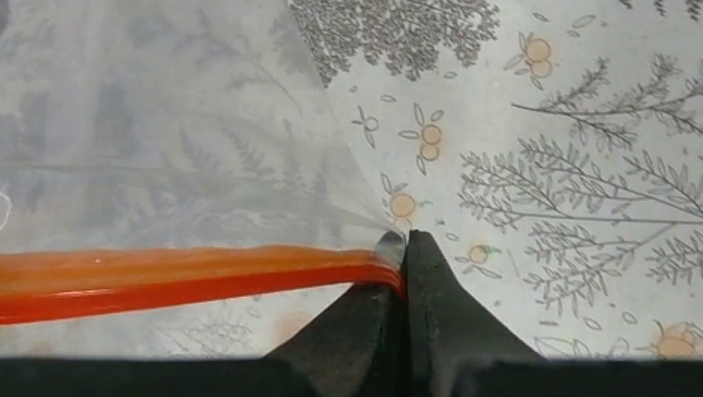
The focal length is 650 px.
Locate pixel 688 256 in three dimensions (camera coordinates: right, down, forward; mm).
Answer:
(134, 23, 246)

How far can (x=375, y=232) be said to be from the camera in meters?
0.316

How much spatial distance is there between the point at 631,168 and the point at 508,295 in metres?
0.078

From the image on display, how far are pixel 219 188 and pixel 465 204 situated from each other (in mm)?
142

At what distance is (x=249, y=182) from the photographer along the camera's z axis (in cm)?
35.1

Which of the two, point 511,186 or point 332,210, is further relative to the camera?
point 332,210

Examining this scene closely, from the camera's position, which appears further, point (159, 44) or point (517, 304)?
point (159, 44)

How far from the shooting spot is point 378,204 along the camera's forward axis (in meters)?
0.314

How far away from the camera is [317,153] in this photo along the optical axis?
329 mm

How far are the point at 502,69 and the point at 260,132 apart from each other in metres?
0.134

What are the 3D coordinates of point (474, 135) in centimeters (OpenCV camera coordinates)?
(5.5, -2.8, 28.5)

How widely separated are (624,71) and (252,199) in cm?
19.7

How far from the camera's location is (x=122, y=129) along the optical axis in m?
0.395

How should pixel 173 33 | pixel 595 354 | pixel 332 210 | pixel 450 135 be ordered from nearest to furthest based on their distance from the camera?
pixel 595 354 → pixel 450 135 → pixel 332 210 → pixel 173 33

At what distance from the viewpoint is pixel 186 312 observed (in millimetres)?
386

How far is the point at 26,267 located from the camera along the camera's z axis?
11.8 cm

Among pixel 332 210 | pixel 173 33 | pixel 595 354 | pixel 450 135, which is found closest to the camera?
pixel 595 354

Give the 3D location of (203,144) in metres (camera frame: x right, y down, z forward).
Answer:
(-0.081, -0.030, 0.365)

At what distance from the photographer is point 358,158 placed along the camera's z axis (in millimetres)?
317

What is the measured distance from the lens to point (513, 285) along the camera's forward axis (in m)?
0.284

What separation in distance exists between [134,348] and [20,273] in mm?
315

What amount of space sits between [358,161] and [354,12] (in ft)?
0.234

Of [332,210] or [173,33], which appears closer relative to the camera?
[332,210]
